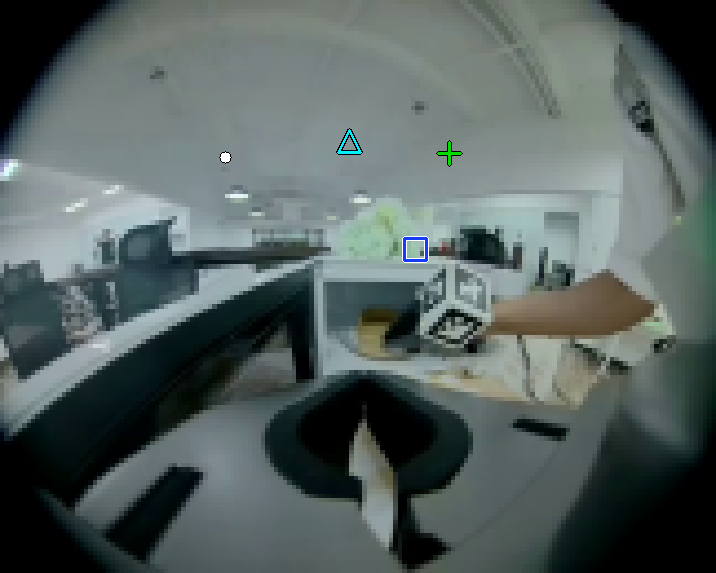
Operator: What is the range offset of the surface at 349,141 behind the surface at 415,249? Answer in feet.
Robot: 9.1 ft
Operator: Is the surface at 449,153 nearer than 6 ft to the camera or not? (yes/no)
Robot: No
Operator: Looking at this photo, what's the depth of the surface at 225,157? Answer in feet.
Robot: 8.9 ft
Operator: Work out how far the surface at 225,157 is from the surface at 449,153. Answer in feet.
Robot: 16.6 ft
